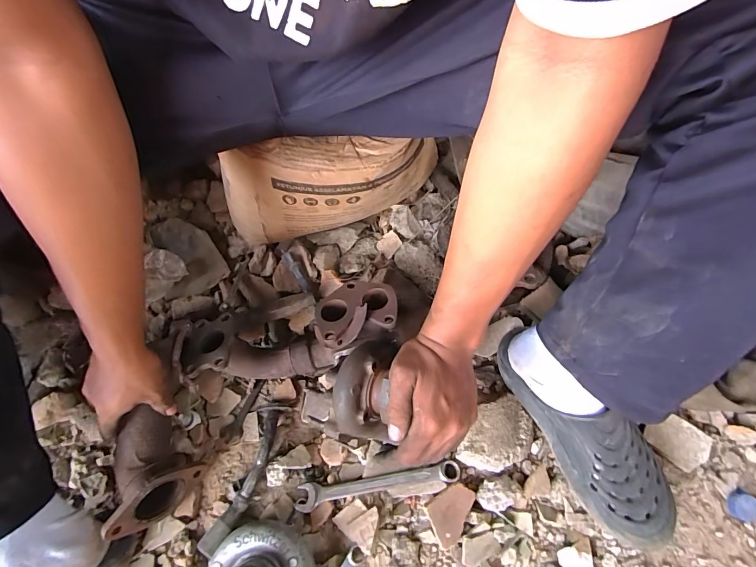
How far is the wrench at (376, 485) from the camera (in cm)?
47.0
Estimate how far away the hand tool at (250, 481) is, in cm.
48.9
